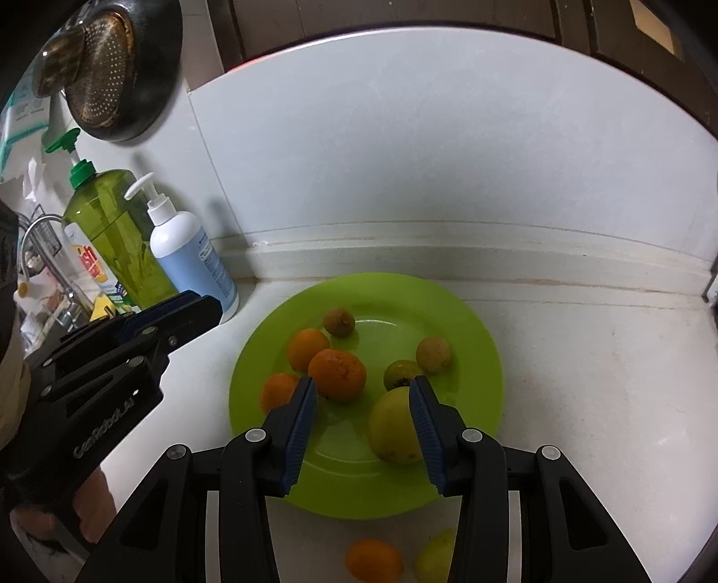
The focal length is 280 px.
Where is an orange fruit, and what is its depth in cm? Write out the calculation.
Position in the image: (337, 373)
Edges: (309, 365), (364, 384)
Apparent size = √((364 - 309)² + (384 - 365)²) = 58 px
True size ≈ 4.3 cm
Distance = focal length · true size / apparent size = 280 · 4.3 / 58 = 20.8 cm
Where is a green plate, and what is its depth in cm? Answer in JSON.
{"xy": [342, 478], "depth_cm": 16.2}
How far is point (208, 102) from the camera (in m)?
0.18
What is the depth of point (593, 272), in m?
0.23
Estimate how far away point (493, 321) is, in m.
0.24
